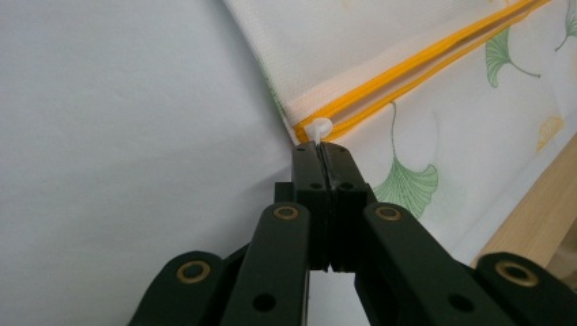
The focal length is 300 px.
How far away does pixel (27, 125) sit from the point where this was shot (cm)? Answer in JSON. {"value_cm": 9.6}
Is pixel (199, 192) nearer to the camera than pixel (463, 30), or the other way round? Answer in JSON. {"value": "pixel (199, 192)"}
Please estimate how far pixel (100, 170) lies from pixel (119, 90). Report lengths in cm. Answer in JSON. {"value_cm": 3.0}
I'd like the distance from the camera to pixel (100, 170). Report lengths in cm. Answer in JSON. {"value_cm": 10.1}
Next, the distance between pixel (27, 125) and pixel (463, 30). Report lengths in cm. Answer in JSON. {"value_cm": 23.9}
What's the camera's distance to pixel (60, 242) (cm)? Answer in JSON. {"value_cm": 9.6}
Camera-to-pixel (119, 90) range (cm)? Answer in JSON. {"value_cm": 10.7}
